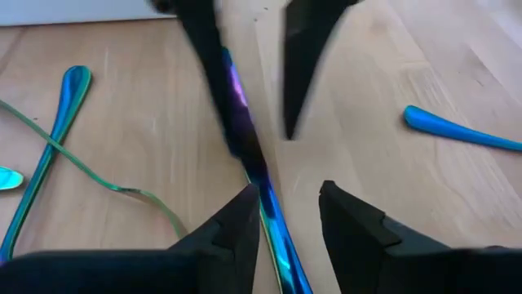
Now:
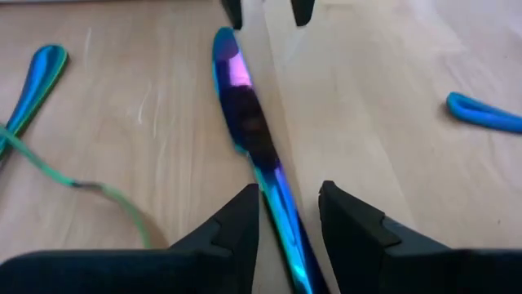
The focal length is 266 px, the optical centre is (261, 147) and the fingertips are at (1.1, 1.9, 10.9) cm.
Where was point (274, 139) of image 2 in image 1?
[262, 147]
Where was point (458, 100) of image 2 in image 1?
[413, 112]
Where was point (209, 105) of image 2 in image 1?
[209, 117]
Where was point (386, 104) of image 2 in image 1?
[354, 116]
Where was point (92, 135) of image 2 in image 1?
[117, 144]
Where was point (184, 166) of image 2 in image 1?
[191, 169]
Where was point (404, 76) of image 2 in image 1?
[371, 90]
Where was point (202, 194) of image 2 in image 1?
[206, 193]
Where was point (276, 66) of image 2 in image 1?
[266, 84]
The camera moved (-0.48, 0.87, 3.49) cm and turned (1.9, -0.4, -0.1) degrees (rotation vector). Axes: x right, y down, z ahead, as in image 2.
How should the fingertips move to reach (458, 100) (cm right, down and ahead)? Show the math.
Match in image 1: (413, 112)
Lens distortion: small
With the camera's turn undone = (413, 112) rotated by (-1.9, 0.4, 0.1) degrees = (415, 121)
Disparity in x = 415 - 458 = -43 px
Pixels from centre = 415 - 261 = 154 px
Depth = (focal length · move right - pixels from centre · move ahead) / disparity = (266 · (-0.48) - 154 · 3.49) / (-43) = (-127.68 - 537.46) / (-43) = -665.14 / (-43) = 15.5 cm
Right of the camera = (x - centre x) · depth / focal length = (458 - 261) · 15.5 / 266 = 11.5 cm
Down from the camera = (y - centre y) · depth / focal length = (100 - 147) · 15.5 / 266 = -2.7 cm
From the fingertips = (right, down, depth) - fingertips = (11.5, -2.7, 15.5) - (1.1, 1.9, 10.9) = (10.4, -4.6, 4.6) cm
Between the fingers? no
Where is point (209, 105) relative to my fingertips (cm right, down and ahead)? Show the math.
Match in image 1: (209, 117)
Lens distortion: small
With the camera's turn undone = (209, 117) rotated by (-1.9, 0.4, 0.1) degrees = (211, 126)
Disparity in y = 126 - 105 = 21 px
Pixels from centre = 126 - 147 = -21 px
Depth = (focal length · move down - pixels from centre · move ahead) / disparity = (266 · 0.87 - (-21) · 3.49) / 21 = (231.42 - (-73.29)) / 21 = 304.71 / 21 = 14.5 cm
Right of the camera = (x - centre x) · depth / focal length = (209 - 261) · 14.5 / 266 = -2.8 cm
Down from the camera = (y - centre y) · depth / focal length = (105 - 147) · 14.5 / 266 = -2.3 cm
From the fingertips = (right, down, depth) - fingertips = (-2.8, -2.3, 14.5) - (1.1, 1.9, 10.9) = (-3.9, -4.2, 3.6) cm
Between the fingers? no
